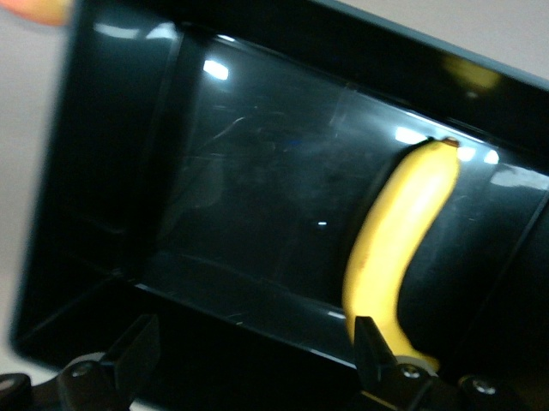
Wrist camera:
Tell me how far it is between the banana seen at <400, 231> and the spot at pixel <58, 205>. Use m. Leave out the unit.
0.213

Tell me how far it is between the box seen at <95, 214> and the spot at pixel <377, 85>. Use m. Leave out the unit.
0.215

Tell me how far it is between the spot at pixel <281, 359> and the spot at pixel <198, 145>. Use m. Leave out the unit.
0.186

Tell me how far it is between the spot at pixel <12, 148> and the spot at pixel <380, 152>. Use m. Leave out the unit.
0.301

Can you see whether the box seen at <95, 214> or the spot at pixel <58, 205> is farther from the camera?
box seen at <95, 214>

what depth is the banana seen at <400, 231> at
Use m. Leave out the unit.
0.225

How much distance separates the camera from the spot at pixel <12, 148> (m)? Leave out the unit.
0.276

